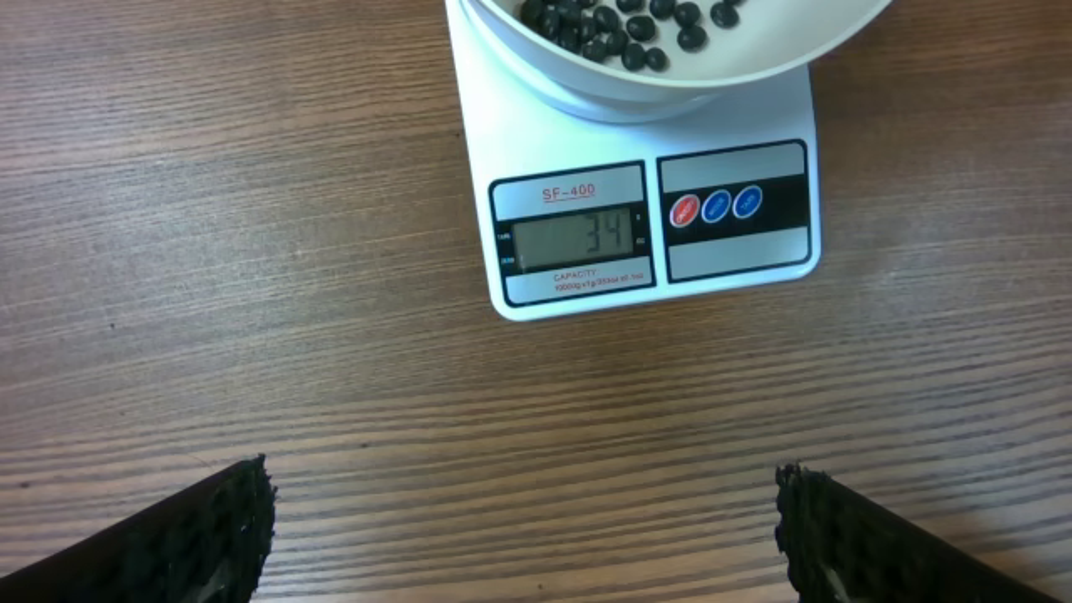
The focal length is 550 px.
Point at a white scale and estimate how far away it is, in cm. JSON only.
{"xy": [657, 210], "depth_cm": 23.7}
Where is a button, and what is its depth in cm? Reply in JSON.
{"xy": [749, 198], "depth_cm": 23.9}
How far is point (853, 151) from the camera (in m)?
0.26
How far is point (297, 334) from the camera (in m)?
0.25
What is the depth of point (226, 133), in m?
0.24
